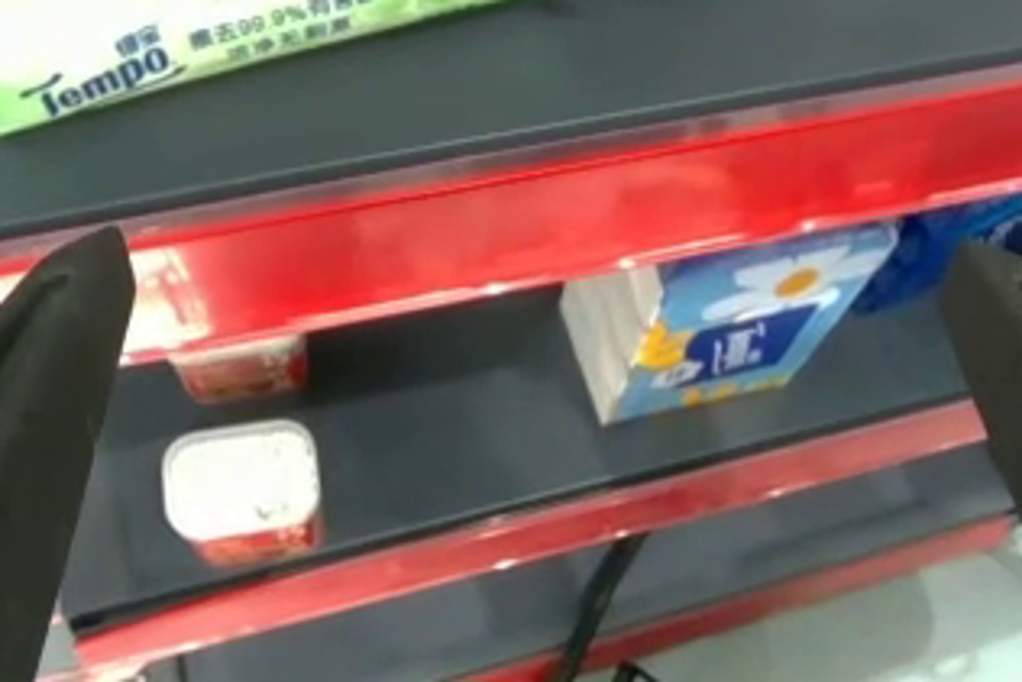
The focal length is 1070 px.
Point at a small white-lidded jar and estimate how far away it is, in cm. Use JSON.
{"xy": [240, 467], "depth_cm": 60.8}
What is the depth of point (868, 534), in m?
1.104
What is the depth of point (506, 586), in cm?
106.0
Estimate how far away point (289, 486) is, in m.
0.608
